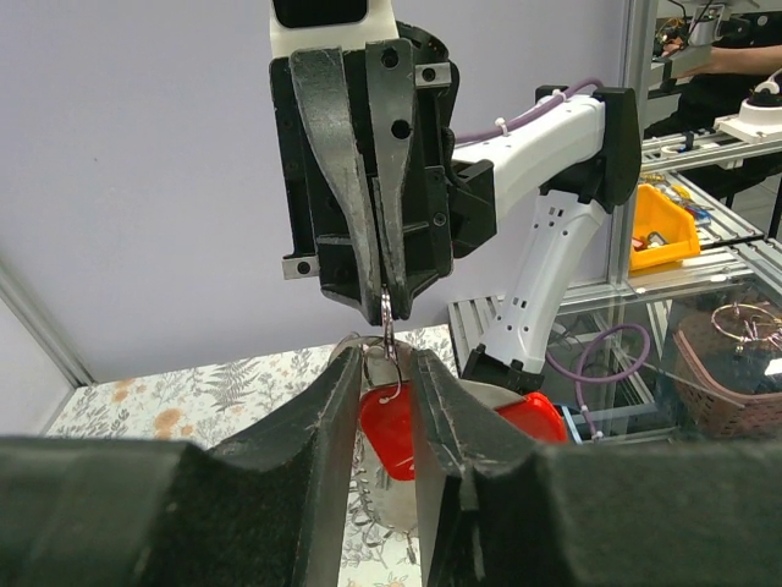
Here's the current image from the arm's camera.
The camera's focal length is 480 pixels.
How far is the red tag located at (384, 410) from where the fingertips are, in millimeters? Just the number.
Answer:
16
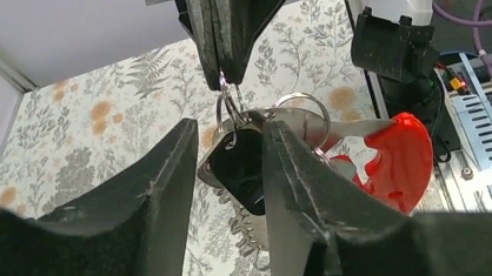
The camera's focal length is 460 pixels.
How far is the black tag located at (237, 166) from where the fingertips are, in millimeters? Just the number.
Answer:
15
